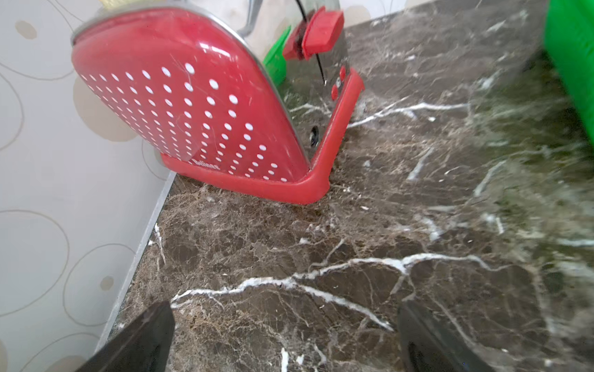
camera-to-spot at (422, 42) distance (centimetres): 32.4
range to the spot at (150, 235) (centimetres): 32.6
the spot at (276, 217) ↔ the spot at (423, 51) distance (centimetres): 28.0
sensor-to-spot at (29, 33) distance (centimetres): 25.5
range to the spot at (423, 51) (centimetres): 31.5
the spot at (62, 186) distance from lens (centimetres): 27.8
the spot at (62, 186)–the spot at (443, 192) distance (centimetres): 43.5
depth of the spot at (443, 192) (centimetres): 22.4
